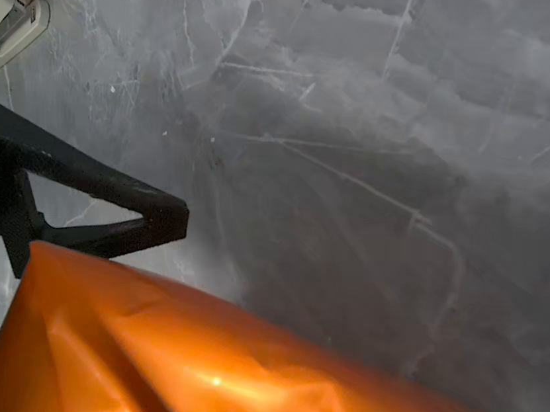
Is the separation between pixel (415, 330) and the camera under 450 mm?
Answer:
Yes.
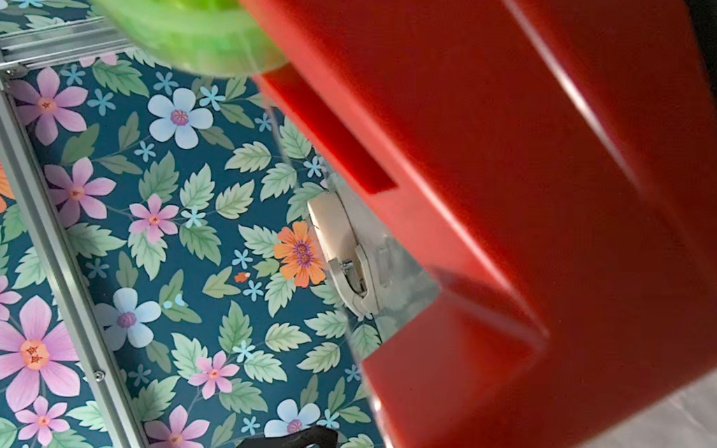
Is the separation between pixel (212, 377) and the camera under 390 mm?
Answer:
No.
